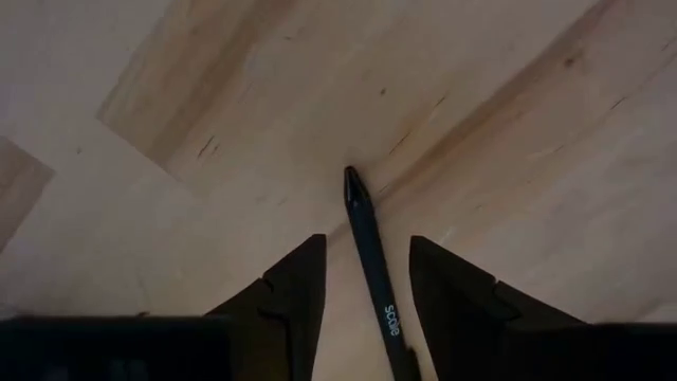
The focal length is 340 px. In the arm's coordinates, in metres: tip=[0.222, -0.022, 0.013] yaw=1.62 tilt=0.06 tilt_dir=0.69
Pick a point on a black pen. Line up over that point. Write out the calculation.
Black pen: pixel (372, 269)
Spot straight below the gripper: (365, 219)
Gap right in the picture: about 0.004 m
Gap up in the picture: about -0.024 m
Picture right, in the arm's axes = (cos(yaw), sin(yaw)) = (cos(1.62), sin(1.62)) = (-0.049, 0.999)
Picture up, in the arm's axes = (-sin(yaw), cos(yaw)) = (-0.999, -0.049)
Move = gap right * picture right + gap up * picture up = 0.004 * (-0.049, 0.999) + (-0.024) * (-0.999, -0.049) = (0.024, 0.005) m
New position = tip + move = (0.222, -0.022) + (0.024, 0.005) = (0.246, -0.017) m
Length of the move = sqrt(0.024^2 + 0.005^2) = 0.025 m
Already lined up (within 0.02 m)? 0.025 >= 0.02, so no
